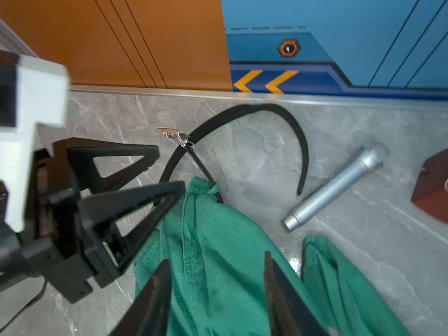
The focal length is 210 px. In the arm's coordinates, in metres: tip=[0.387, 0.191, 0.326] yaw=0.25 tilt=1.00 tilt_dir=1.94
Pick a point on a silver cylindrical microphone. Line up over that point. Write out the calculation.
Silver cylindrical microphone: at (371, 156)
Spot straight below the gripper: (247, 277)
Offset right in the image ≈ 0.232 m
Offset up in the image ≈ 0.183 m
Image right, in the arm's axes = (cos(yaw), sin(yaw)) = (cos(0.25), sin(0.25)) = (0.969, 0.247)
Image up, in the arm's axes = (-sin(yaw), cos(yaw)) = (-0.247, 0.969)
Move = offset right × image right + offset up × image up = 0.232 × (0.969, 0.247) + 0.183 × (-0.247, 0.969) = (0.180, 0.235) m
Goal = tip + move = (0.387, 0.191) + (0.180, 0.235) = (0.567, 0.426) m
Length of the move = √(0.180² + 0.235²) = 0.296 m
Already lined up (within 0.02 m)? 0.296 ≥ 0.02, so no
